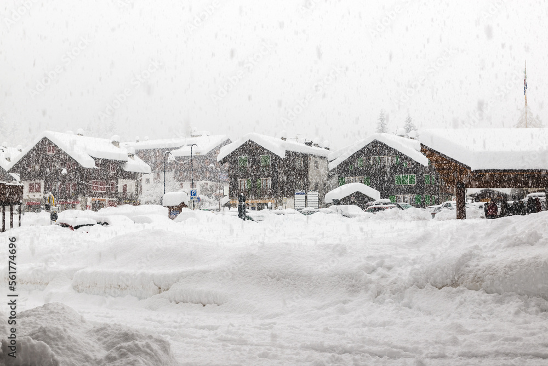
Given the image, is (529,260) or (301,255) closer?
(529,260)

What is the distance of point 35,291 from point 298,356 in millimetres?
6851

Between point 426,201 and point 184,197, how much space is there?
1154 inches

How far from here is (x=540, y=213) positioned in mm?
8586

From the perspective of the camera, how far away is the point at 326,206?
49.0 metres

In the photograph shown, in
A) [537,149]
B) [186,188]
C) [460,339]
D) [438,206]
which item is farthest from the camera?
[186,188]

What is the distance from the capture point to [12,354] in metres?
3.24

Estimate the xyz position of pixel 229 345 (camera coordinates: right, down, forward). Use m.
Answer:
(-0.51, 1.88, 5.30)

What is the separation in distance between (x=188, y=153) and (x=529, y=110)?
50.4 m

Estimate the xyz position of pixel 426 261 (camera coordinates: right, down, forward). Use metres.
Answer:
(2.54, 1.30, 7.62)

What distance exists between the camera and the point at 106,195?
54281 mm

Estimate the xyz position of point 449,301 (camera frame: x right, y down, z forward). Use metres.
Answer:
(2.54, 1.72, 6.64)

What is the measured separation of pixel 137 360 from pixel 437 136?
1543 cm

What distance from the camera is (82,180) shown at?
169ft

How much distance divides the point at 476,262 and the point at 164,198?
21.0 metres

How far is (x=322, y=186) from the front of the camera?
5234cm

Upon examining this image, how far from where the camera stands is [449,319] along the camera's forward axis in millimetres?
6137

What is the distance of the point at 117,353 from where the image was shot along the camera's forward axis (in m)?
3.63

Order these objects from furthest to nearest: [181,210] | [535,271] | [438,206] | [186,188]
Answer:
[186,188] > [438,206] > [181,210] > [535,271]

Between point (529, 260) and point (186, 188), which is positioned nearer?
point (529, 260)

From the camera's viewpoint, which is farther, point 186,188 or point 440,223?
point 186,188

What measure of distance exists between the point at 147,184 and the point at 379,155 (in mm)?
32991

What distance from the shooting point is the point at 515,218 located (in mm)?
8961
